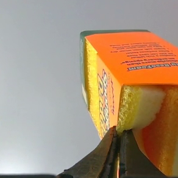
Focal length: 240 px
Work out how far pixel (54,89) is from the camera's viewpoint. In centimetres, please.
I'd say 51.9 cm.
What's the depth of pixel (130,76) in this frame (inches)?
Close to 5.1 in.
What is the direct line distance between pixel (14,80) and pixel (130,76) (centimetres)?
The distance is about 43.6 cm.
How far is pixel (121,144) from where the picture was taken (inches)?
I'd say 4.6 in.
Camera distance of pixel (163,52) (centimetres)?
17.9 cm, roughly.
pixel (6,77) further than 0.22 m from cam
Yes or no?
yes
